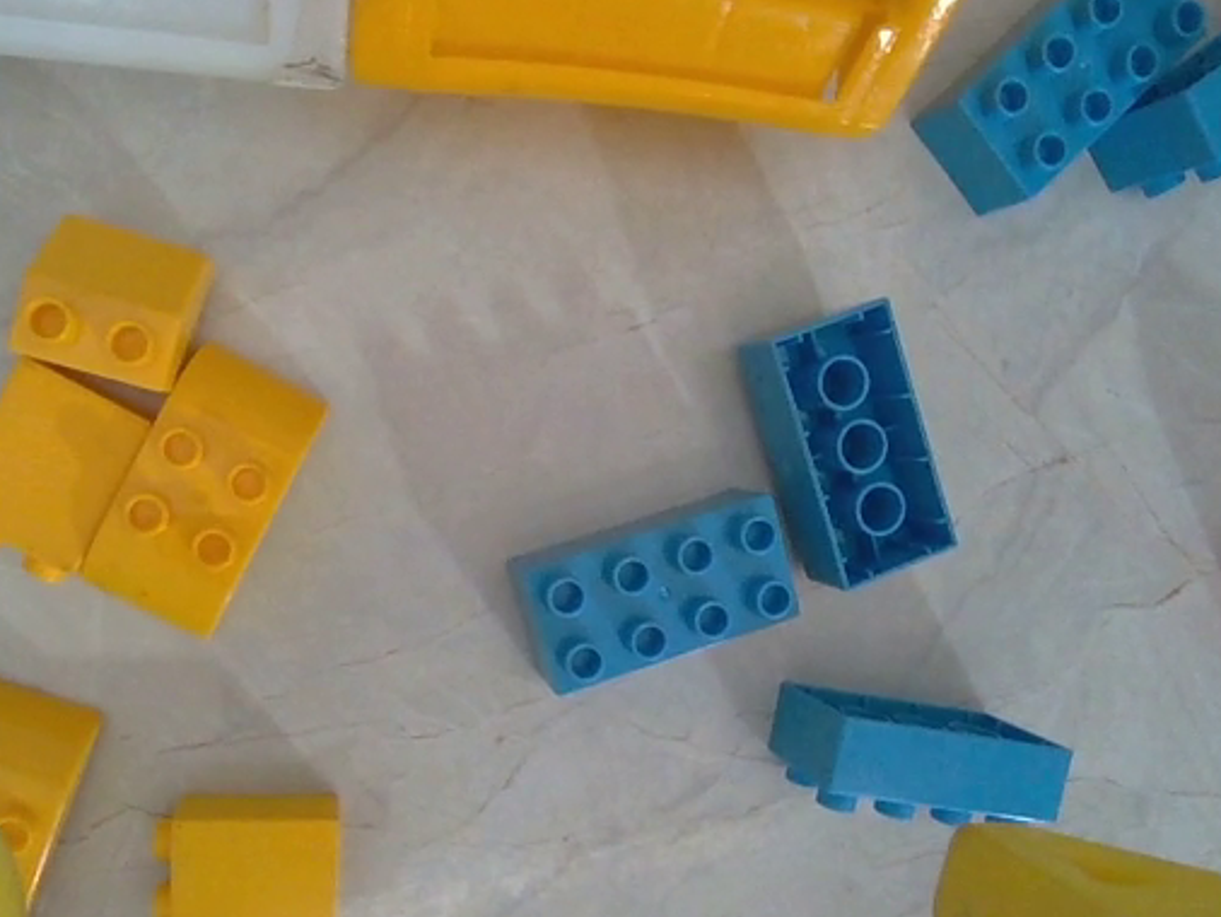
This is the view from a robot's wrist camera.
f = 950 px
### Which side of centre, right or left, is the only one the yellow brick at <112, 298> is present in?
Left

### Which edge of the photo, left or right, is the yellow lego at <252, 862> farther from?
Right

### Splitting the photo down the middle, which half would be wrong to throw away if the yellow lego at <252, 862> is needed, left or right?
Left

